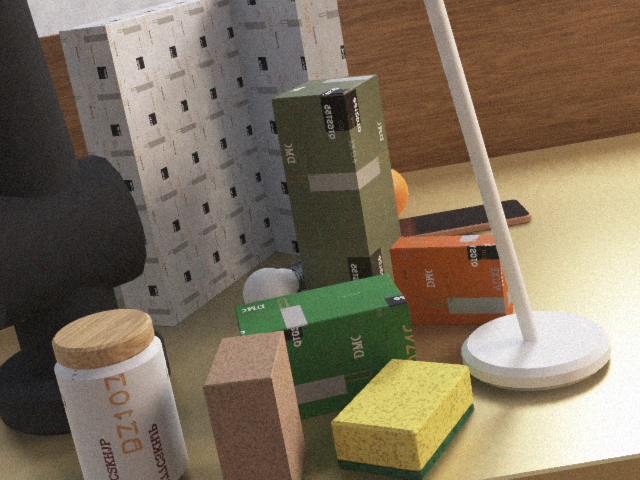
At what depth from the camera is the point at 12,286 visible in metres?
0.731

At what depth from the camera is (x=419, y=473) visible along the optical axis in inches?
24.72

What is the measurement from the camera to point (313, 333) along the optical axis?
714 mm

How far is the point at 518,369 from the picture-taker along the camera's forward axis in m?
0.713

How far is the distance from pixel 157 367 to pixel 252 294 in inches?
10.34

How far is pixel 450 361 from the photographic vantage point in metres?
0.782

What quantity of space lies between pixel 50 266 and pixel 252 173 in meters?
0.361

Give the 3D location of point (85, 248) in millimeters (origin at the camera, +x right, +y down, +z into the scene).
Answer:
(-177, 6, 758)

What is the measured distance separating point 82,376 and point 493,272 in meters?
0.350

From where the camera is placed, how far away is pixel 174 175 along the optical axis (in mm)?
949

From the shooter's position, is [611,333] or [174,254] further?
[174,254]

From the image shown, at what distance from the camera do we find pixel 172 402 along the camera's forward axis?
2.195 ft

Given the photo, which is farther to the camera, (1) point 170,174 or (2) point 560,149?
(2) point 560,149

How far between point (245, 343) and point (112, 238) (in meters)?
0.176

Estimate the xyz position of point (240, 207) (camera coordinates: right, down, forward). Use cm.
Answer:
(-8.3, -3.4, 104.9)

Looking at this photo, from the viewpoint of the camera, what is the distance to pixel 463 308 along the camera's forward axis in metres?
0.837
